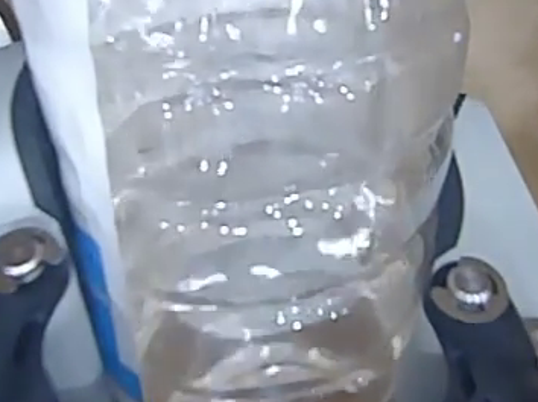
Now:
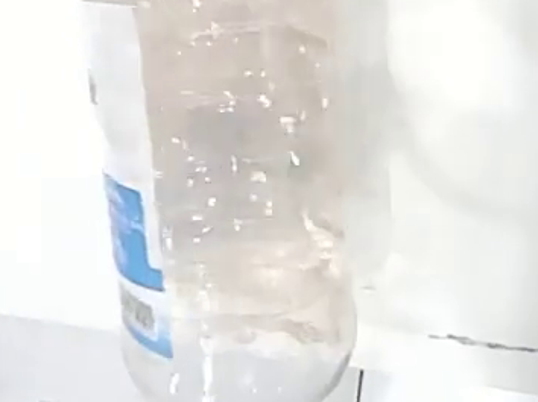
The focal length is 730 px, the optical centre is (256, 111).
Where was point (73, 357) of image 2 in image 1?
out of view
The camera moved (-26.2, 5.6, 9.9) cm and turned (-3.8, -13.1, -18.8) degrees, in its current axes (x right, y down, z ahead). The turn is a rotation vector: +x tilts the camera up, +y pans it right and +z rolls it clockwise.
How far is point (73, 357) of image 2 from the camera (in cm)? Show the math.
Same point in image 1: out of view, so can't triangulate
Estimated depth: about 113.2 cm
